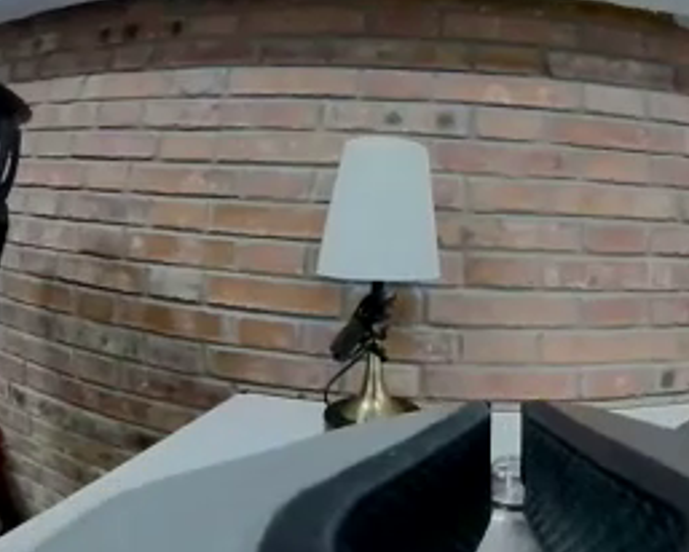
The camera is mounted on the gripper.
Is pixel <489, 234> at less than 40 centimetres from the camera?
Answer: no
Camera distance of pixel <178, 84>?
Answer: 74.8 centimetres
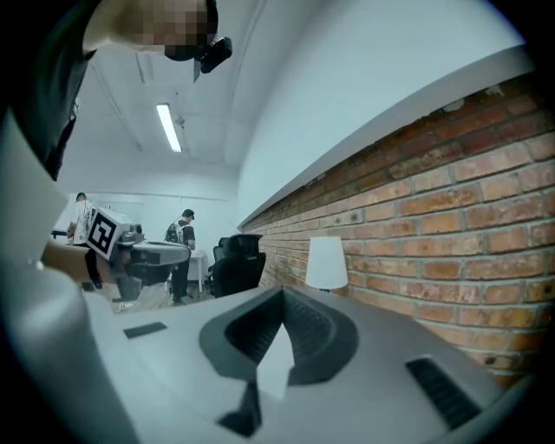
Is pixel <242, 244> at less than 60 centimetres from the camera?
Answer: no
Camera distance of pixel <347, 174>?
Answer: 53.1 centimetres
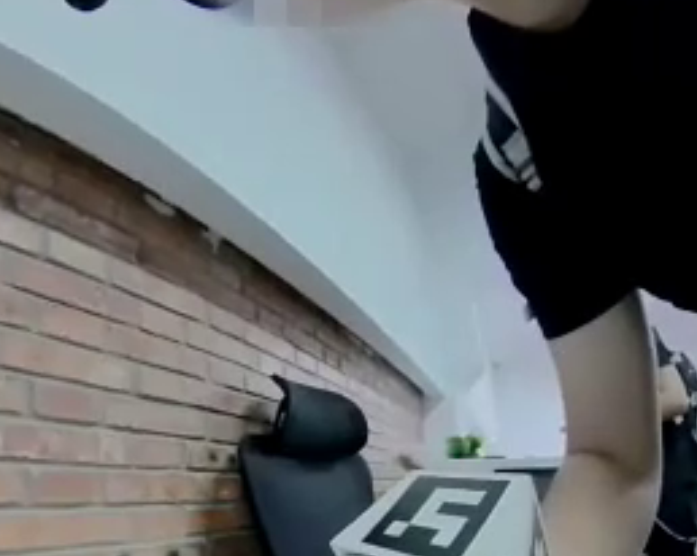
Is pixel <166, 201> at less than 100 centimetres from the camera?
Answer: yes
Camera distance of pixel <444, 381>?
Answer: 241.8 centimetres
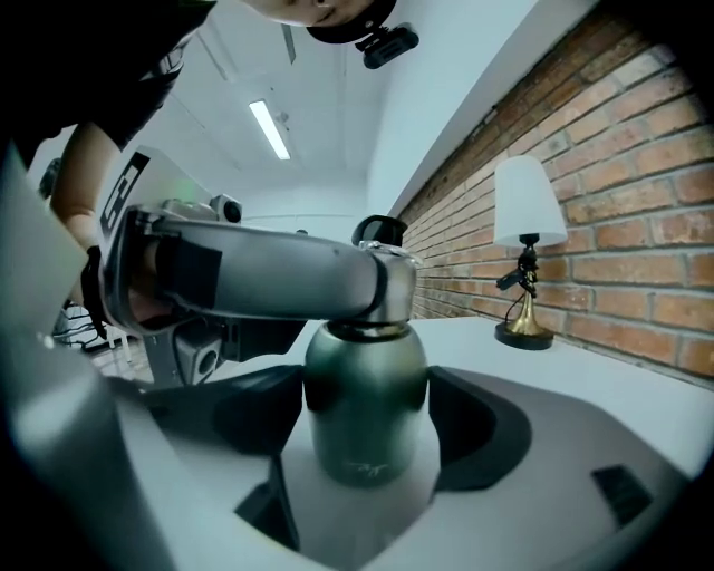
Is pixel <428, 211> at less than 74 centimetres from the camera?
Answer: no
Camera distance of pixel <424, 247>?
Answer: 104.1 centimetres
